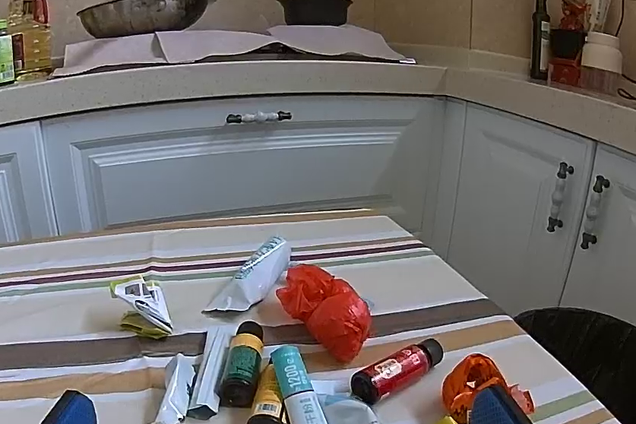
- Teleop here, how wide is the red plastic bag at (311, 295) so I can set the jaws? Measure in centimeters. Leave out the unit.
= 4.4
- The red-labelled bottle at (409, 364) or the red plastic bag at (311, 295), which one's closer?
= red-labelled bottle
